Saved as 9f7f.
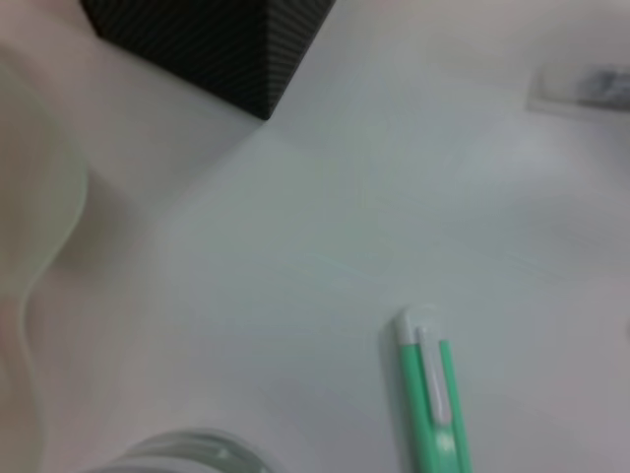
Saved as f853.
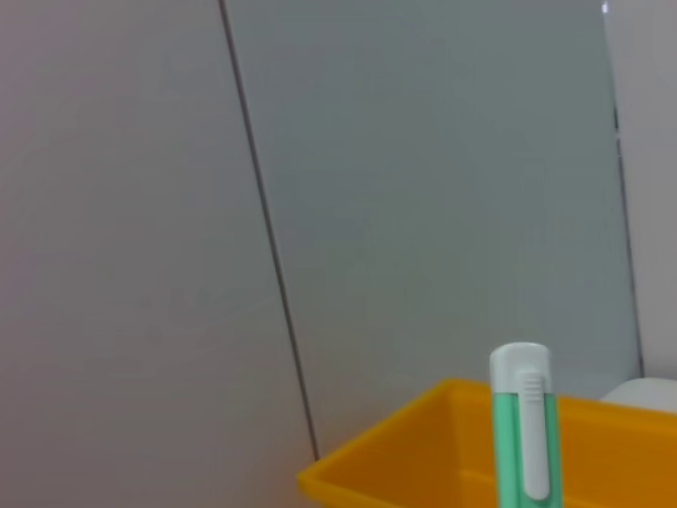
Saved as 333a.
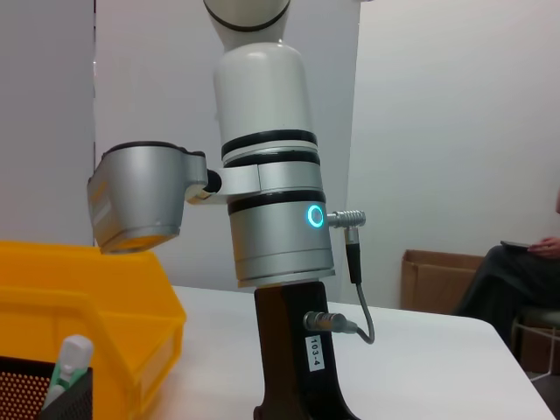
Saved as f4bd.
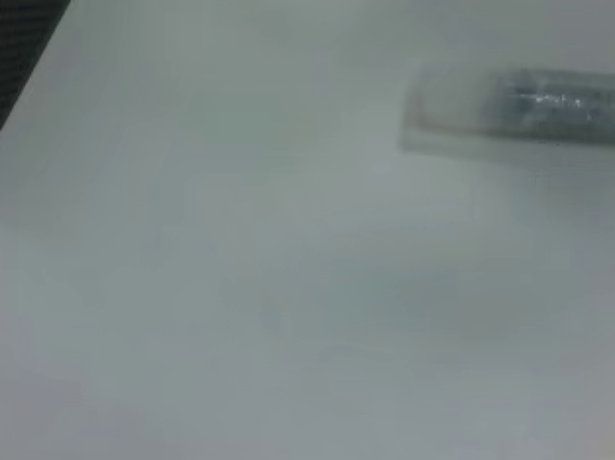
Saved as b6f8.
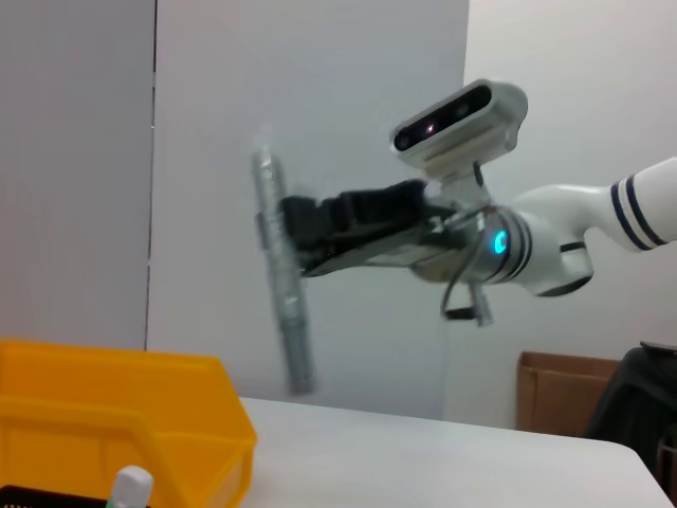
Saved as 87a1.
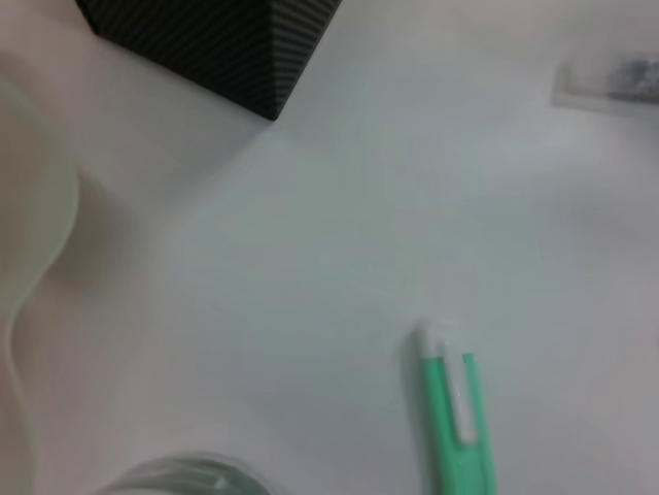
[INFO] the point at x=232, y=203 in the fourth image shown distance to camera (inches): 10.3
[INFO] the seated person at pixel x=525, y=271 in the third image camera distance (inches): 79.7
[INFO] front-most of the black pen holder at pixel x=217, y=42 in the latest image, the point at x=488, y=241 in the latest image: black pen holder at pixel x=217, y=42 in the latest image
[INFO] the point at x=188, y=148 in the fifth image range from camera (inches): 33.3
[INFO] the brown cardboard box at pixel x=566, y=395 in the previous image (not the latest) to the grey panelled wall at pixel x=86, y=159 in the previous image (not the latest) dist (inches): 87.8
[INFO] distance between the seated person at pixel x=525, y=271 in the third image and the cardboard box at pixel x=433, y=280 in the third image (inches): 22.4
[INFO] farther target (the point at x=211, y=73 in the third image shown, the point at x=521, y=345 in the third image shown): point at x=521, y=345 in the third image shown
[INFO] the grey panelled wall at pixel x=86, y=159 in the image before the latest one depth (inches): 27.6
